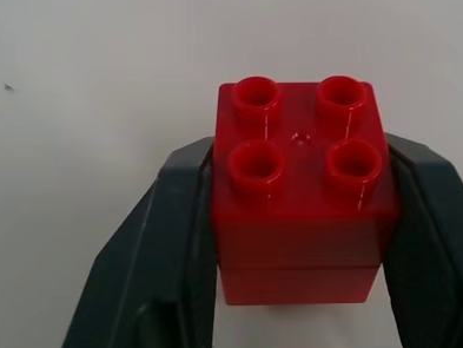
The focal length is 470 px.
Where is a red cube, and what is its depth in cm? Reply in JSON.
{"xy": [304, 189], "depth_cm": 7.5}
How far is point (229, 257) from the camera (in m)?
0.08
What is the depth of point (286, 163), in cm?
7.9
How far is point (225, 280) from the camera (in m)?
0.09
